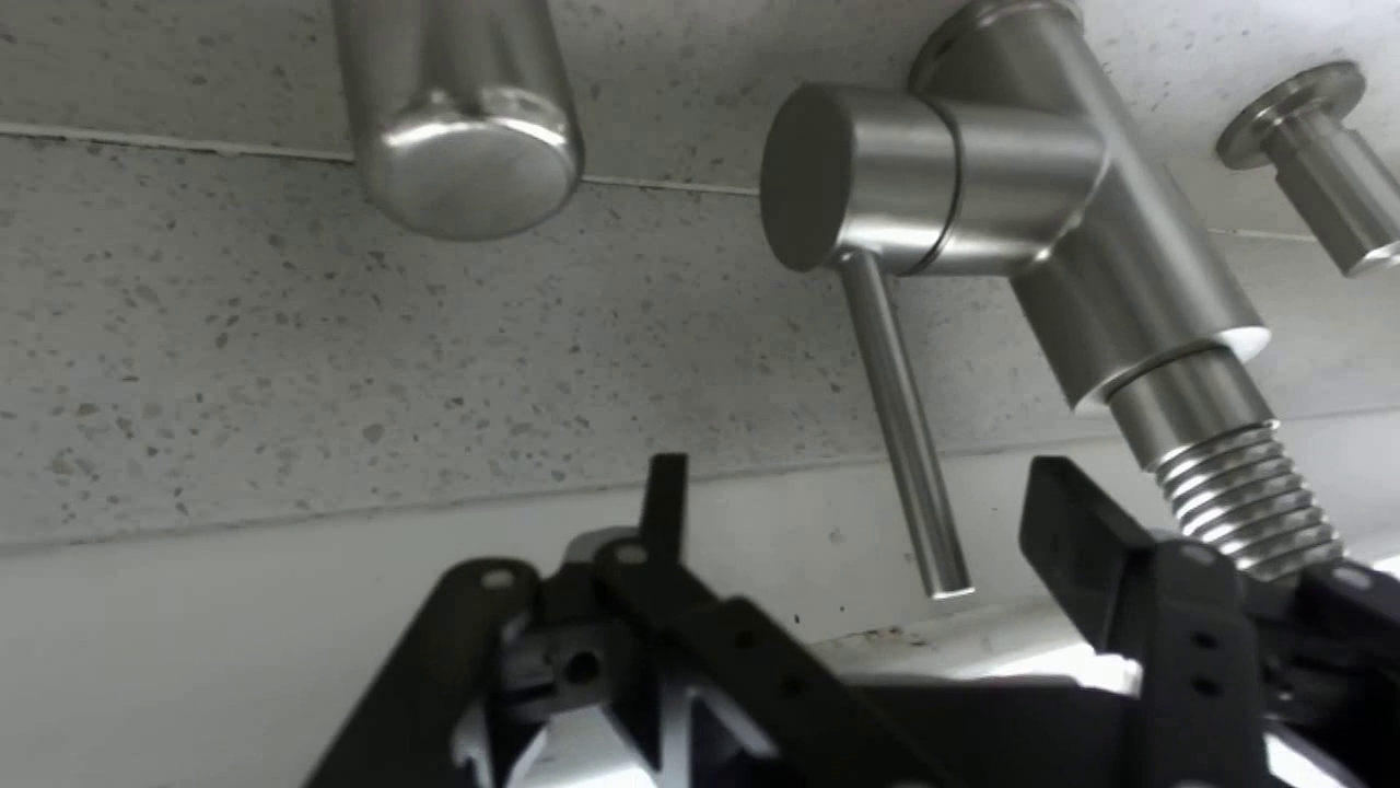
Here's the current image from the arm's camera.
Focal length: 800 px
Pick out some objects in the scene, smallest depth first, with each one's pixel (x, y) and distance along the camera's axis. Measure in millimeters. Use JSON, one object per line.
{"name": "metal cylinder", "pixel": [464, 124], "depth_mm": 136}
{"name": "metal cylinder", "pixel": [937, 553], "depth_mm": 162}
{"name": "metal cylinder", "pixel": [843, 167], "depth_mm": 178}
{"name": "brushed metal faucet", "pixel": [1008, 150], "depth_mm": 191}
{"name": "metal cylinder", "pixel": [1025, 177], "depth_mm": 193}
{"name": "metal cylinder", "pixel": [1136, 284], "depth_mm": 194}
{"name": "metal cylinder", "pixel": [1337, 183], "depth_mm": 296}

